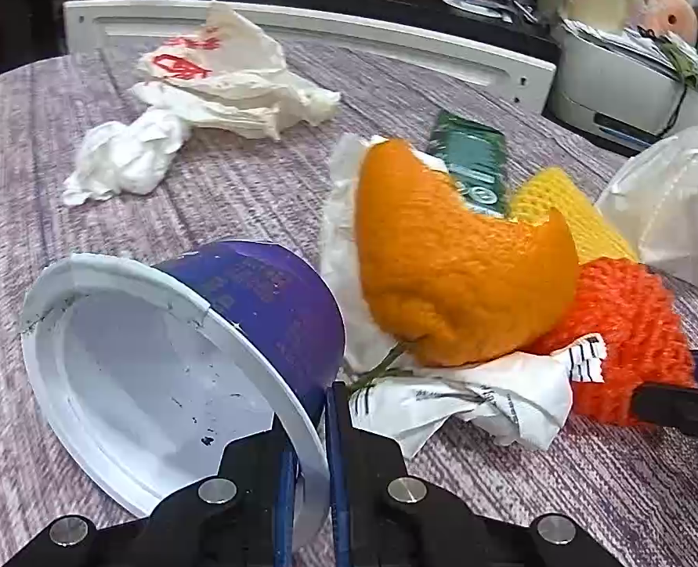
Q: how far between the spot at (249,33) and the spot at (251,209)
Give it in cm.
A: 13.9
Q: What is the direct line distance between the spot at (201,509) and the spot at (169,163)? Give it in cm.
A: 23.0
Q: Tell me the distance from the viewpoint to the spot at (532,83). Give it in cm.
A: 62.3
